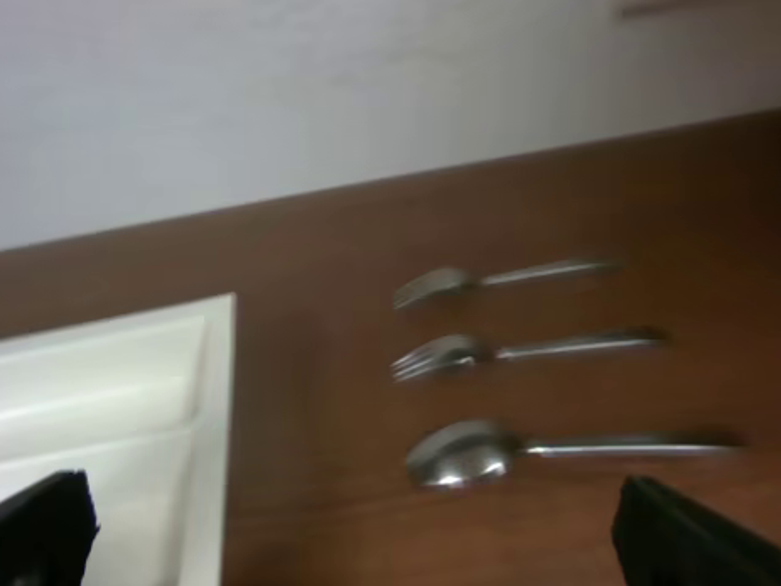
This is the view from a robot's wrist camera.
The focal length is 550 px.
Does the spoon near x=463, y=456 lie on the left-hand or right-hand side of the gripper?
Answer: Looks like right.
